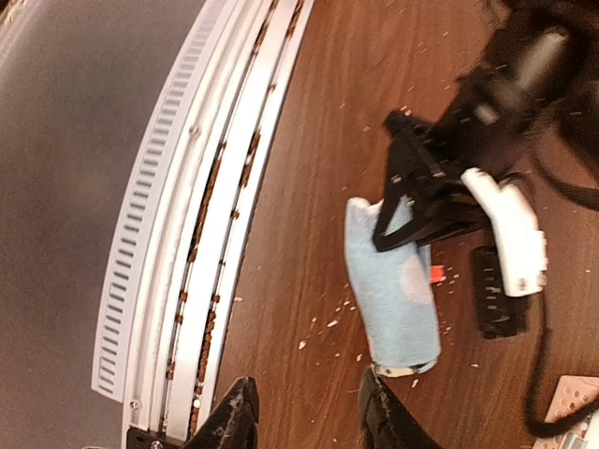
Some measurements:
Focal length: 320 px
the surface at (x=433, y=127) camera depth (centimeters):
18
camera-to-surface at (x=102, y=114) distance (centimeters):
28
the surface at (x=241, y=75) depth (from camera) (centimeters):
30
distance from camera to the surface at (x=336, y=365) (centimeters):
26
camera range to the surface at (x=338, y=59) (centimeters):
30
